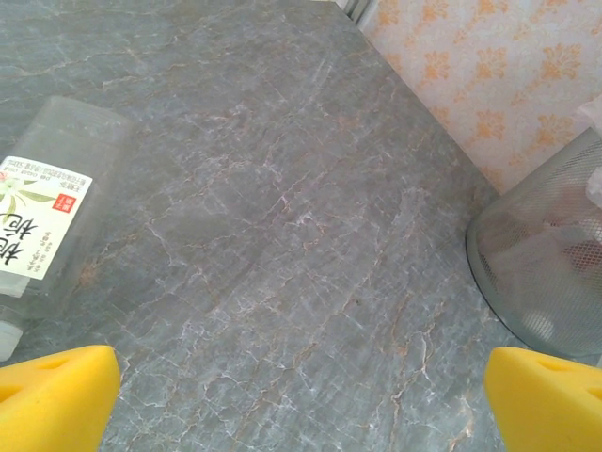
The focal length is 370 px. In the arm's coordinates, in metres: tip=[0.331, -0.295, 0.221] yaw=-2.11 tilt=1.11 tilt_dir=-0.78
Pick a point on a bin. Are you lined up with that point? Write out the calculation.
Bin: pixel (527, 264)
Where the gripper would land if it went straight down: (174, 435)
Error right in the image ≈ 0.335 m
Error up in the image ≈ 0.172 m
Image right, in the arm's axes = (cos(yaw), sin(yaw)) = (cos(-2.11), sin(-2.11)) = (-0.513, -0.858)
Image up, in the arm's axes = (-sin(yaw), cos(yaw)) = (0.858, -0.513)
Move = error right × image right + error up × image up = 0.335 × (-0.513, -0.858) + 0.172 × (0.858, -0.513) = (-0.024, -0.376) m
Goal = tip + move = (0.331, -0.295) + (-0.024, -0.376) = (0.307, -0.671) m
Length of the move = √((-0.024)² + (-0.376)²) = 0.377 m
Lined up (within 0.02 m)? 0.377 ≥ 0.02, so no
